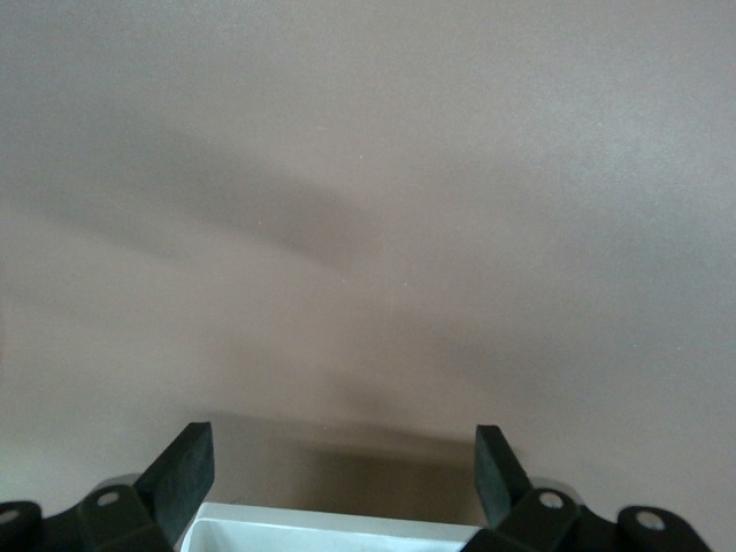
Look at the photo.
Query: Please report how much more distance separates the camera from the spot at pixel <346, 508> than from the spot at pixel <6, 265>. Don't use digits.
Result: Nine centimetres
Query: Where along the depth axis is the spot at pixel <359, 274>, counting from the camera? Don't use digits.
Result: Twenty-nine centimetres
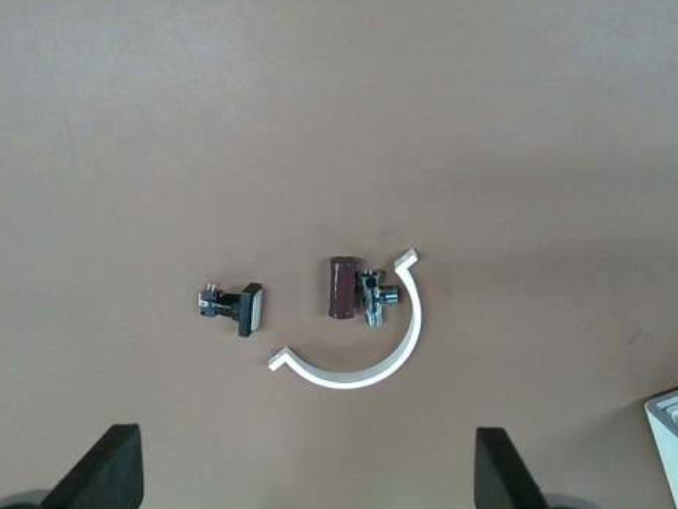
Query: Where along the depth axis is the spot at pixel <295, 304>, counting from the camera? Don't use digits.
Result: Sixty-two centimetres
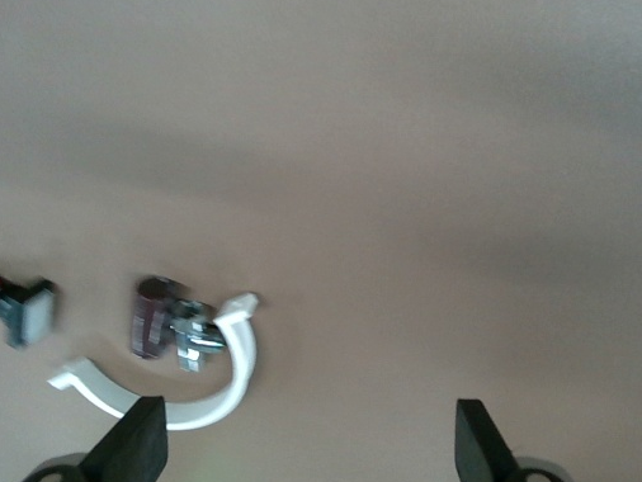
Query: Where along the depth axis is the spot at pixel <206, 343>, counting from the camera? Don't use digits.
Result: Thirty-nine centimetres
